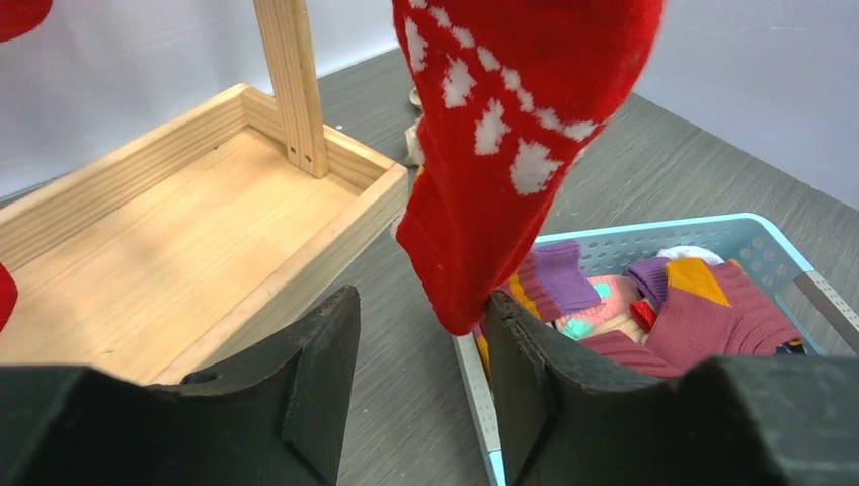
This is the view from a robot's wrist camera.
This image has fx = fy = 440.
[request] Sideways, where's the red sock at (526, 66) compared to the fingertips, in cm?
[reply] Right: 2.0 cm.
